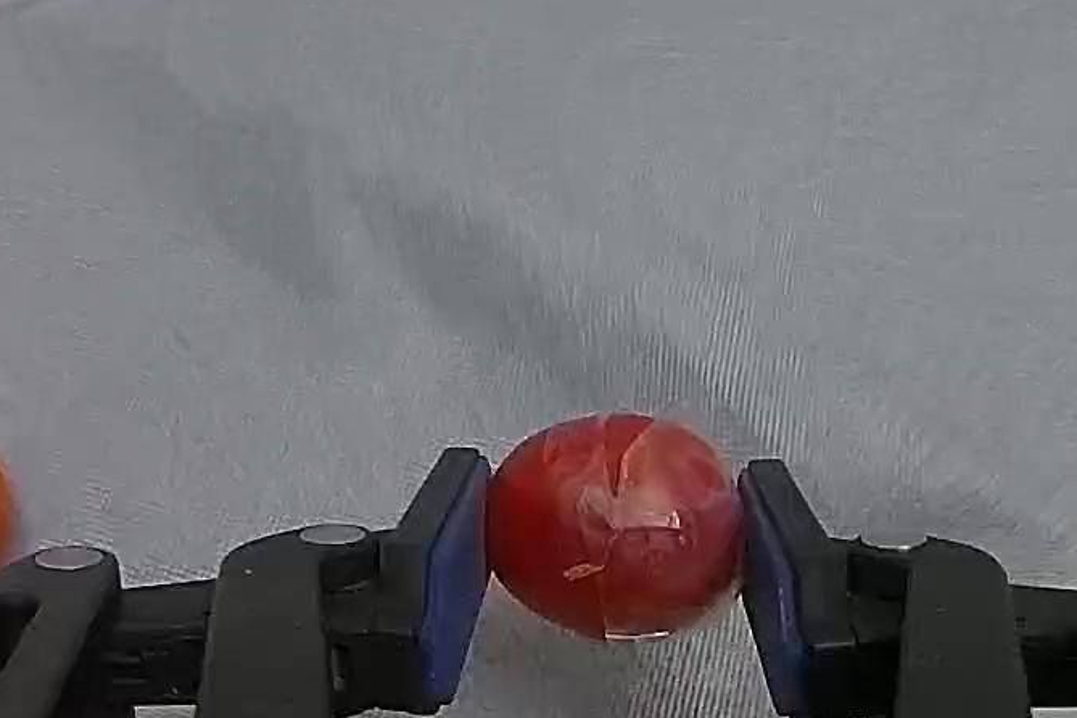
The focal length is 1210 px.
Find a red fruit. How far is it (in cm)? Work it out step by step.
Pixel: (614, 528)
Opposite edges: (613, 412), (613, 639)
Span in the image = 639 - 412 = 227 px
Real span ≈ 2.6 cm
Distance = focal length * real span / span in the image = 1210 * 2.6 / 227 = 13.9 cm
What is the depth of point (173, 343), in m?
0.245
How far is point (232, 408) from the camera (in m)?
0.230
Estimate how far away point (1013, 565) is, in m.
0.189
